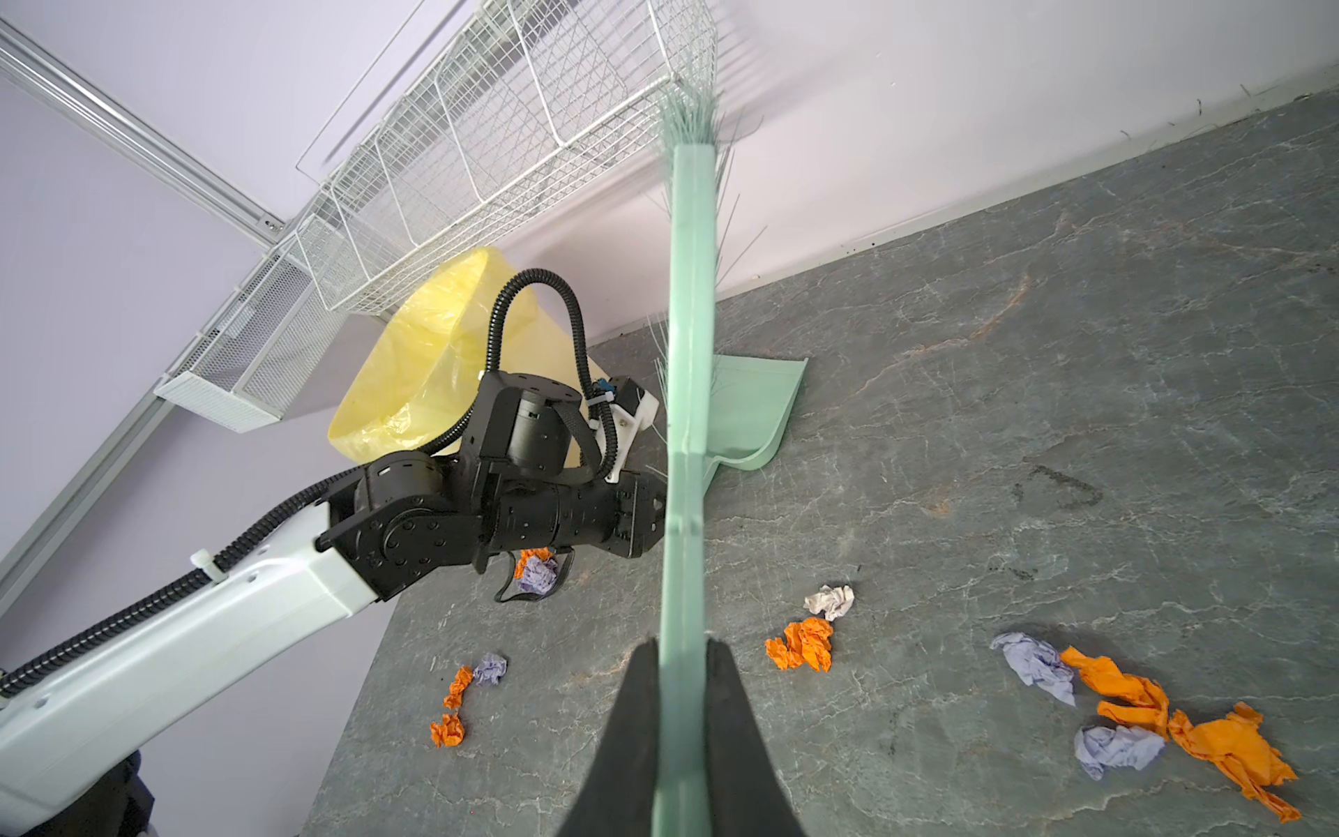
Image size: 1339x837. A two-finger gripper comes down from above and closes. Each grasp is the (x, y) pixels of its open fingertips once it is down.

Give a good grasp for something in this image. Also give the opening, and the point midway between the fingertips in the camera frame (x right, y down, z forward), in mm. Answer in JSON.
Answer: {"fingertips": [[794, 691], [837, 574]], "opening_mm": 90, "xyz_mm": [111, 170, 375]}

